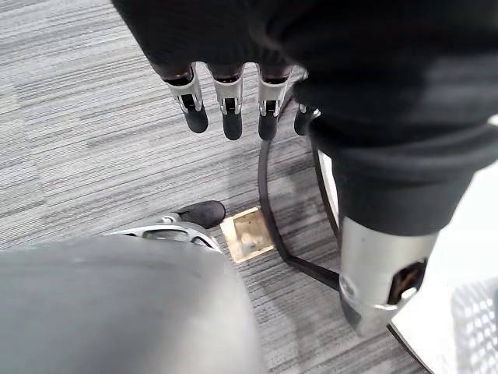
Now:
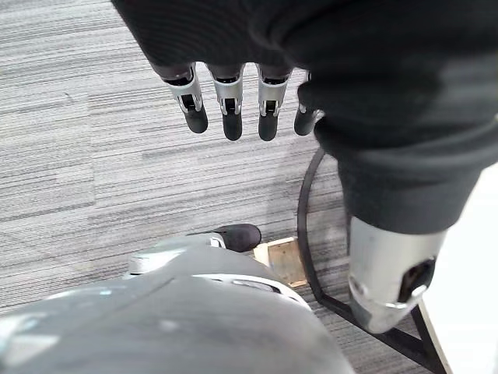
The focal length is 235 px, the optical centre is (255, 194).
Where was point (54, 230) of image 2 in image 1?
[9, 234]
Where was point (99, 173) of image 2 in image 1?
[44, 169]
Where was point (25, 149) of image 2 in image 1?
out of view
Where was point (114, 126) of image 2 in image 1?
[50, 116]
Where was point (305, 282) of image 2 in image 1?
[272, 247]
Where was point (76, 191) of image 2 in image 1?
[23, 191]
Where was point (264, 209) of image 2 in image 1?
[225, 184]
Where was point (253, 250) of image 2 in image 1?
[219, 225]
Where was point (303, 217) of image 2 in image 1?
[264, 186]
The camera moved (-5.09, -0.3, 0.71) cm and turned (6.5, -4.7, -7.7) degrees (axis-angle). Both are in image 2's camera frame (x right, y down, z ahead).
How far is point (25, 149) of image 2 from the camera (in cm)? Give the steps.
In image 1: out of view, so can't triangulate
Depth ≈ 59.0 cm
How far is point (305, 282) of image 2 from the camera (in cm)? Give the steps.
In image 1: (272, 247)
Lens distortion: small
Corrected for the turn = (272, 247) rotated by (-6.5, 4.7, 7.7) degrees = (283, 280)
Disparity in x = 283 − 305 = -22 px
Pixels from centre = 283 − 255 = 28 px
Depth = (focal length × move right − pixels from centre × move ahead) / disparity = (235 × (-5.09) − 28 × 0.71) / (-22) = (-1196.15 − 19.88) / (-22) = -1216.03 / (-22) = 55.3 cm
